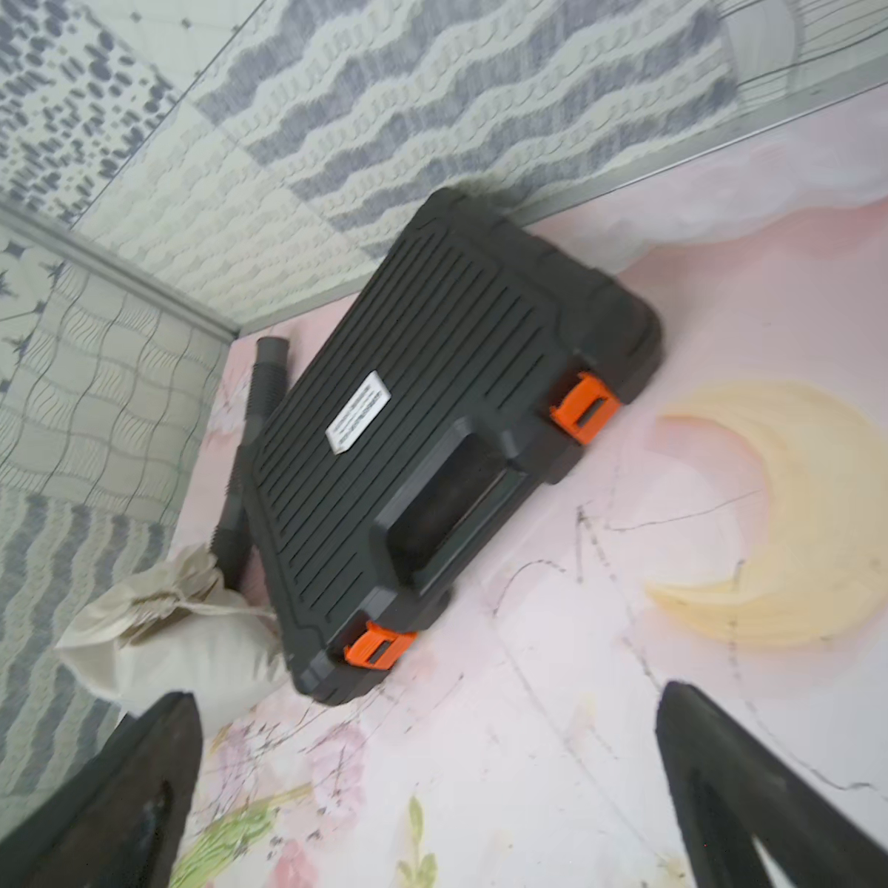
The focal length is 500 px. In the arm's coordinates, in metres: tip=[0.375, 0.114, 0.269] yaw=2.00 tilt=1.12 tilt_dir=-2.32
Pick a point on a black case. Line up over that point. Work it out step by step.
Black case: at (477, 322)
Going straight down, the gripper lands at: (718, 734)
Gap right in the picture ≈ -0.083 m
Gap up in the picture ≈ 0.256 m
Picture right, in the arm's axes = (cos(yaw), sin(yaw)) = (cos(2.00), sin(2.00)) = (-0.416, 0.909)
Picture up, in the arm's axes = (-sin(yaw), cos(yaw)) = (-0.909, -0.416)
Move = gap right * picture right + gap up * picture up = -0.083 * (-0.416, 0.909) + 0.256 * (-0.909, -0.416) = (-0.198, -0.182) m
Goal = tip + move = (0.375, 0.114) + (-0.198, -0.182) = (0.177, -0.068) m
Length of the move = sqrt((-0.198)^2 + (-0.182)^2) = 0.269 m
Lined up already (within 0.02 m)? 0.269 >= 0.02, so no
